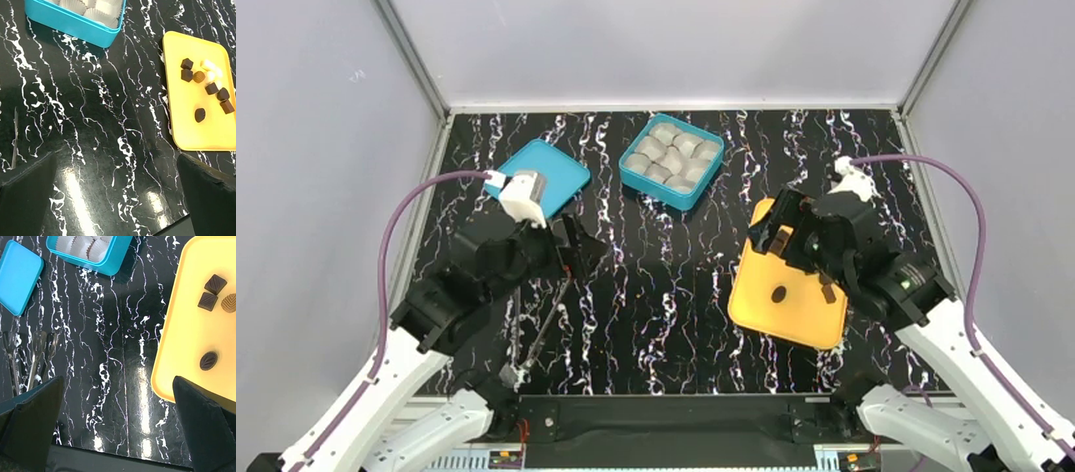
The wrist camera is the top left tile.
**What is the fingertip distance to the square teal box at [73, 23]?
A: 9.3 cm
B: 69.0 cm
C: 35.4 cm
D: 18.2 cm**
C

